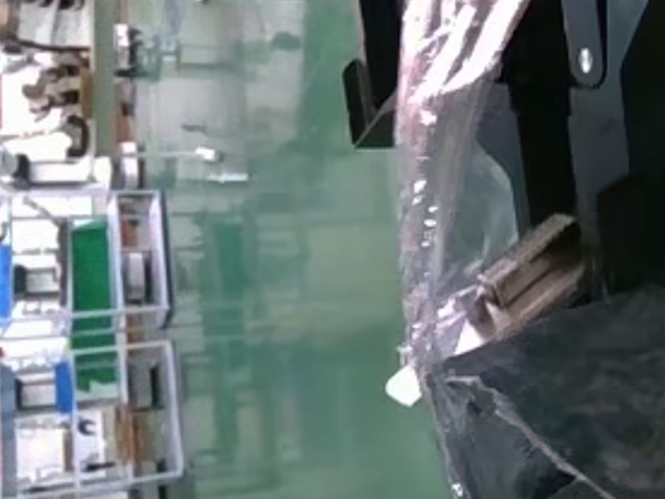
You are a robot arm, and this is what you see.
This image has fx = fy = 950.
<question>Find the depth of the spot at [22, 396]. Tell me briefly.</question>
<answer>Seen from the camera, the spot at [22, 396] lies at a depth of 6.42 meters.</answer>
<question>Would you say the spot at [46, 20] lies more than 8 meters from where the camera is?</question>
<answer>nope</answer>
<question>i need the depth for the spot at [290, 189]
Tell me briefly.</question>
<answer>The range from the camera to the spot at [290, 189] is 4.06 meters.</answer>
<question>whether the spot at [162, 126] is farther from the viewer than the spot at [287, 15]</question>
<answer>yep</answer>
<question>If I'm looking through this camera, how far away is the spot at [32, 100]? Tell me briefly.</question>
<answer>The camera sees the spot at [32, 100] at a depth of 4.92 meters.</answer>
<question>How far back from the lens is the spot at [338, 239]? Tell me briefly.</question>
<answer>The estimated depth of the spot at [338, 239] from the camera is 3.54 meters.</answer>
